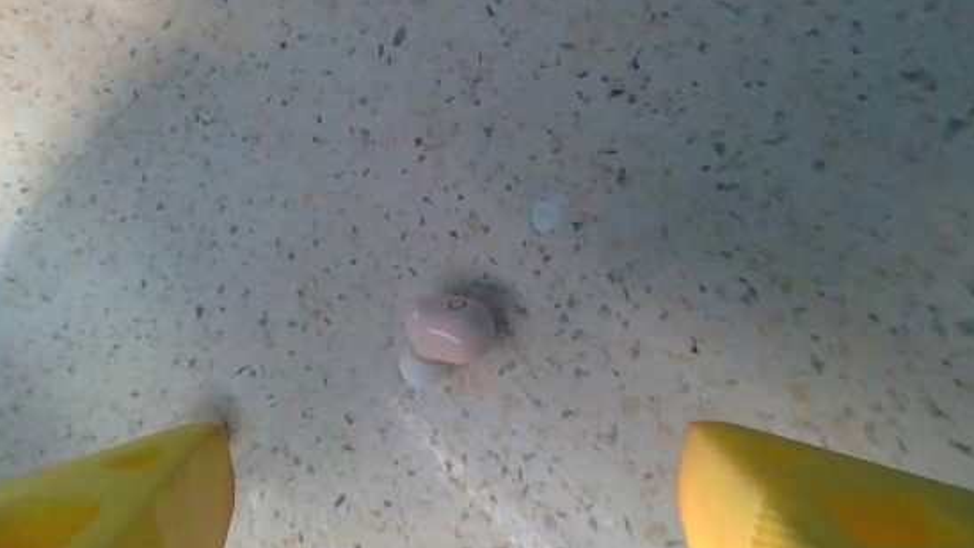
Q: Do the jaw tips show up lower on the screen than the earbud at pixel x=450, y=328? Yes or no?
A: yes
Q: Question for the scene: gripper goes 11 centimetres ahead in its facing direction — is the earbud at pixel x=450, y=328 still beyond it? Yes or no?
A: no
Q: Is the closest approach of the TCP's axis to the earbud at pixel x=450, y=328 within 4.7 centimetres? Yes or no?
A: yes
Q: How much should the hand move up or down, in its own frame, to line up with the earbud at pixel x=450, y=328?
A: down: 2.4 centimetres
